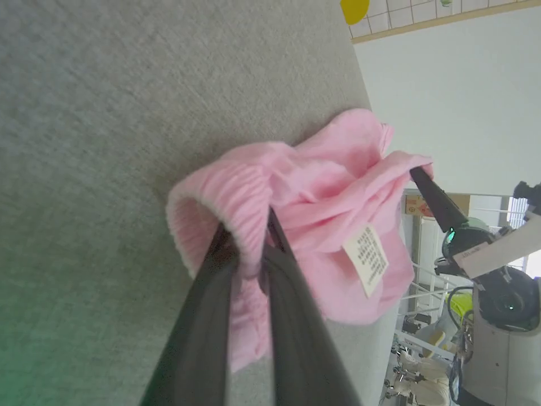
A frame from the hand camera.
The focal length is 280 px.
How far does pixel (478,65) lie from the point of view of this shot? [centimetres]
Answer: 90.8
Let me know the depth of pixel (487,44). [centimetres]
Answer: 84.0
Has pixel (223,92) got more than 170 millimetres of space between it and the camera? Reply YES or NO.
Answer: NO
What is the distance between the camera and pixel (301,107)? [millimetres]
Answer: 159
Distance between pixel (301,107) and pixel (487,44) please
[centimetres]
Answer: 101.4
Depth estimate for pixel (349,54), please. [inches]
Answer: 8.7
